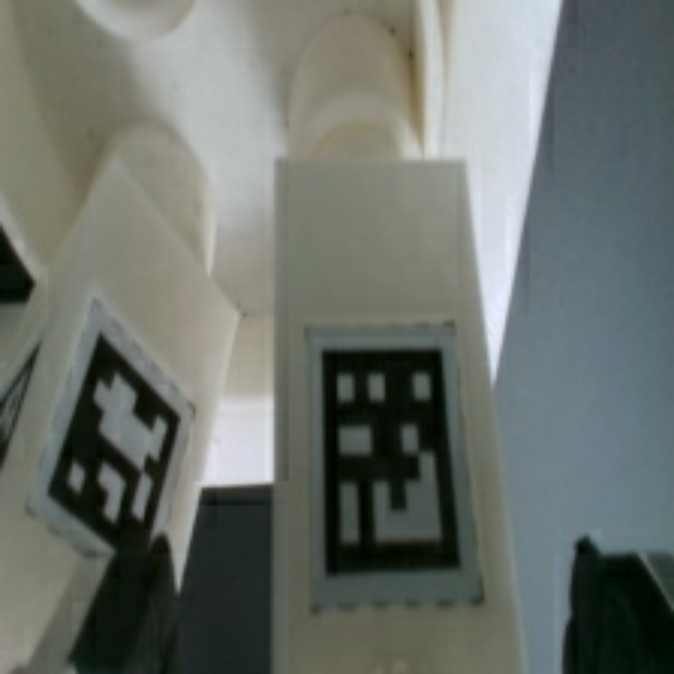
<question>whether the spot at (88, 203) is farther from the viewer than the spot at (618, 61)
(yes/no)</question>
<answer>no</answer>
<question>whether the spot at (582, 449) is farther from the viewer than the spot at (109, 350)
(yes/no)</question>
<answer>yes</answer>
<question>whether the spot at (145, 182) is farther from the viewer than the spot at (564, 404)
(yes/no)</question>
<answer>no</answer>
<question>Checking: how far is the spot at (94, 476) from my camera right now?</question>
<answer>3.6 inches</answer>
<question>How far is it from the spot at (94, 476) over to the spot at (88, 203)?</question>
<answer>1.3 inches</answer>
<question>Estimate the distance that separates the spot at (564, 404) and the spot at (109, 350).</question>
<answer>6.5 inches</answer>
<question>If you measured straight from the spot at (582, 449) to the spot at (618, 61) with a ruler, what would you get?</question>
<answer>4.1 inches</answer>
